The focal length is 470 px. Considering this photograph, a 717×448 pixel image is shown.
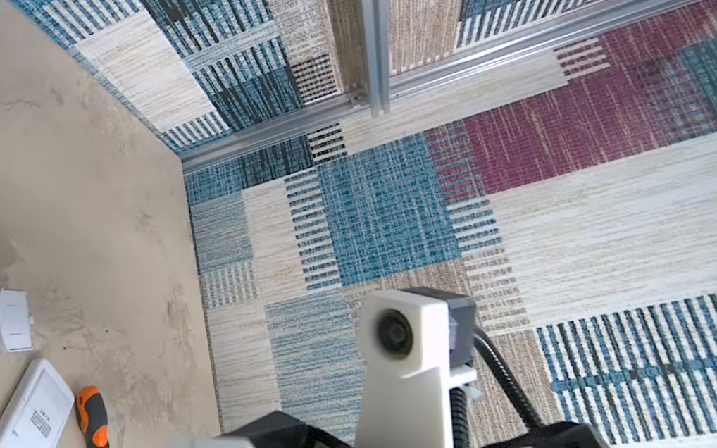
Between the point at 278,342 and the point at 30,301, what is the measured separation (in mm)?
496

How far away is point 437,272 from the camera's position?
2.712ft

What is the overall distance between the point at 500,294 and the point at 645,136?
29.7 centimetres

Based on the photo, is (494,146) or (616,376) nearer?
(616,376)

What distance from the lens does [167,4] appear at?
0.57m

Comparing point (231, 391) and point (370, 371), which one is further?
point (231, 391)

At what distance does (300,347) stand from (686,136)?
0.63 metres

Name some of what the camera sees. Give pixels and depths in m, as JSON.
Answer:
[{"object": "orange-and-black-handled screwdriver", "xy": [95, 430], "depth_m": 0.386}]

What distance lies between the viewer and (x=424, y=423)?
0.22m

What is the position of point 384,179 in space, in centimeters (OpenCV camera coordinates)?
(3.3, -7.0, 87.1)

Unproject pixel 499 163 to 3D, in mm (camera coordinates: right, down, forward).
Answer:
(207, -88, 862)

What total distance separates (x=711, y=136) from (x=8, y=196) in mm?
924

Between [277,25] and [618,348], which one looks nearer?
[277,25]

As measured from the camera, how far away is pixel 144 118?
0.75 m

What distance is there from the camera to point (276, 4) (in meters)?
0.65

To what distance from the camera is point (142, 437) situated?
0.49 m

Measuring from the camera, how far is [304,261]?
0.85 m

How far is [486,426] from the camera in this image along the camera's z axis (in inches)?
30.02
